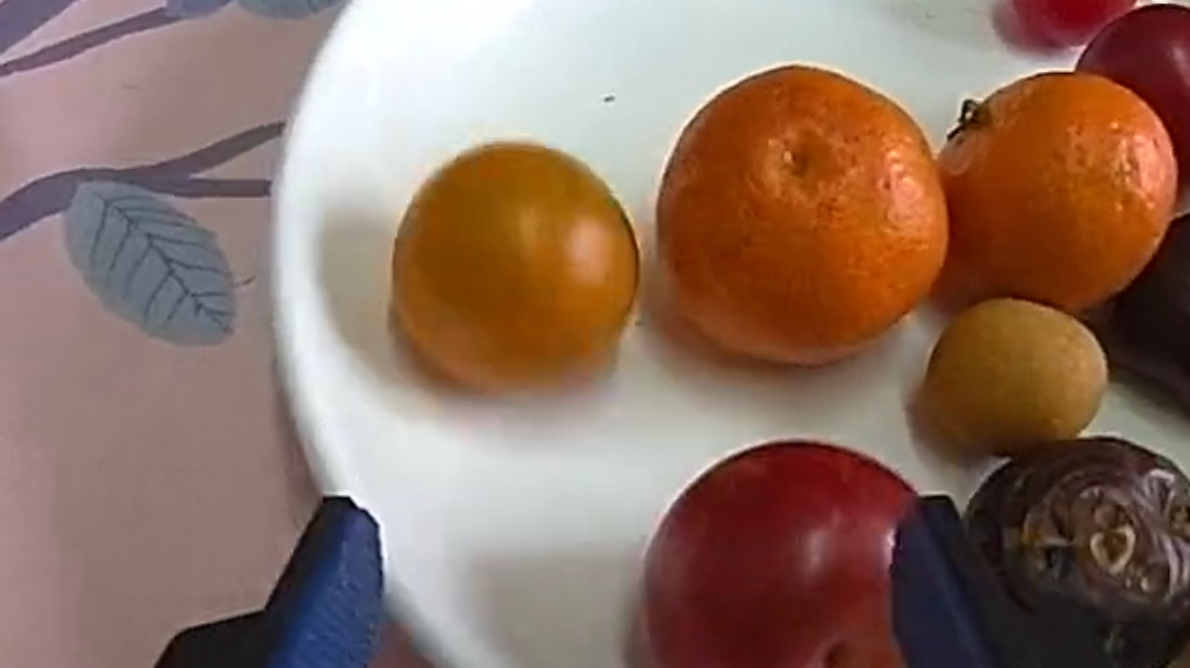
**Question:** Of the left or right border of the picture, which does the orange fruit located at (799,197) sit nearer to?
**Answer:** Right.

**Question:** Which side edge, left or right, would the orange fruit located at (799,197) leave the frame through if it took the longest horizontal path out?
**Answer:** Left.

